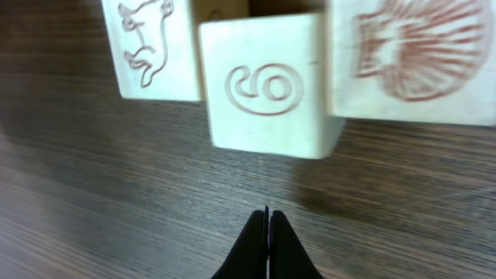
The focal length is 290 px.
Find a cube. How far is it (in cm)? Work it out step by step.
Location: (262, 51)
Edges: (266, 18), (279, 154)
Size in pixels = sqrt((279 - 266)^2 + (154 - 18)^2) = 137 px
Actual size ≈ 3.0 cm
Distance from the camera = focal length * actual size / size in pixels = 290 * 3.0 / 137 = 6.4 cm
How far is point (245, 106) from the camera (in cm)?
6.6
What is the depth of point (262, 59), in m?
0.061
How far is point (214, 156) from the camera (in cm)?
11.3
